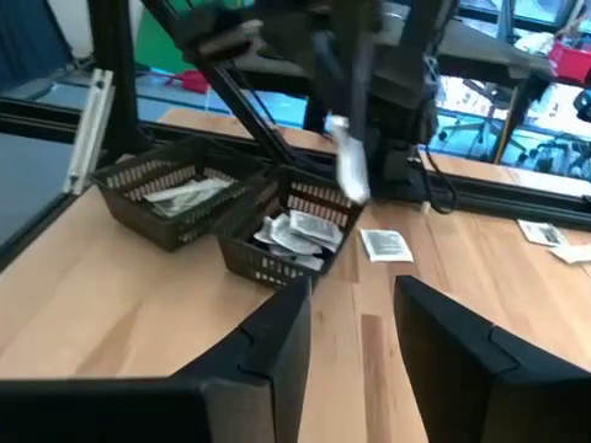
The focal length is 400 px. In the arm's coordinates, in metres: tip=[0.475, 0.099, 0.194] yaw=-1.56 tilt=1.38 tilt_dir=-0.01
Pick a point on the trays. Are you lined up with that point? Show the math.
Trays: pixel (276, 231)
Going straight down, the gripper lands: below the picture
Error right in the picture: about -0.037 m
Error up in the picture: about 0.283 m
Picture right, in the arm's axes = (cos(yaw), sin(yaw)) = (cos(-1.56), sin(-1.56)) = (0.011, -1.000)
Picture up, in the arm's axes = (-sin(yaw), cos(yaw)) = (1.000, 0.011)
Move = error right * picture right + error up * picture up = -0.037 * (0.011, -1.000) + 0.283 * (1.000, 0.011) = (0.283, 0.040) m
Goal = tip + move = (0.475, 0.099) + (0.283, 0.040) = (0.758, 0.139) m
Distance to move = sqrt(0.283^2 + 0.040^2) = 0.286 m
Lined up (within 0.02 m)? 0.286 >= 0.02, so no
